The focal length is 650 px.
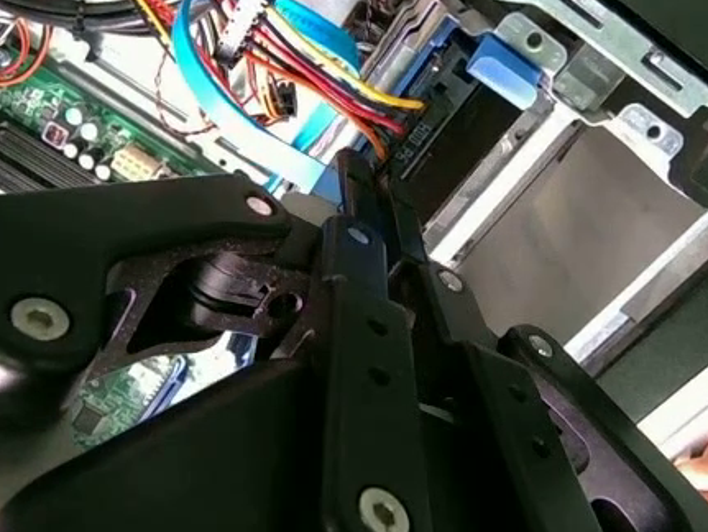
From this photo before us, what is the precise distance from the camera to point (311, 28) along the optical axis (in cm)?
18.8

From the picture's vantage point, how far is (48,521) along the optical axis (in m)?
0.057

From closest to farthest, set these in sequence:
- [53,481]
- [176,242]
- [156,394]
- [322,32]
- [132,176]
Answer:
[53,481], [176,242], [322,32], [132,176], [156,394]

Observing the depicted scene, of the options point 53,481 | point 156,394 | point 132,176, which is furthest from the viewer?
point 156,394

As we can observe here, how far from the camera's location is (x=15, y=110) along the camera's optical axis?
0.998ft

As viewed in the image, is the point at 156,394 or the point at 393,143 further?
the point at 156,394

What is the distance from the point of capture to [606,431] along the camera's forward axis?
10.9 cm

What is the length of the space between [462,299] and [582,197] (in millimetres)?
151

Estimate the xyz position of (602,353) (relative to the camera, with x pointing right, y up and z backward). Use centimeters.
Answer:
(6.3, -2.2, -16.8)

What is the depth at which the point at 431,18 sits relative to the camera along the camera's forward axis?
169 millimetres

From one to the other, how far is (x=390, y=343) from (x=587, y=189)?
0.625 feet

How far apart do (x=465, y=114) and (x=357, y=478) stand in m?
0.110

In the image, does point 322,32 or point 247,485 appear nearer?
point 247,485

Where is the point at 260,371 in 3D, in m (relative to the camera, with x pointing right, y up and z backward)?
(-0.013, -0.014, -0.088)

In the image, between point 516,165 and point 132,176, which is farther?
point 132,176

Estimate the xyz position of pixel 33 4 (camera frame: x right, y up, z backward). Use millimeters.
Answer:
(-119, 98, -232)

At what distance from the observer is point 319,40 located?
0.189m

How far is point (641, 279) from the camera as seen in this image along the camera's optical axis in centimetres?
16.1

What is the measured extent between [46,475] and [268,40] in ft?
0.362

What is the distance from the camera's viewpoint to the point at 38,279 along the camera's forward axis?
0.242 ft

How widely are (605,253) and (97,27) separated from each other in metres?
0.207

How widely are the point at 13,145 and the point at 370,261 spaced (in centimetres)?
26.1

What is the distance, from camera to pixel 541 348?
0.123 m
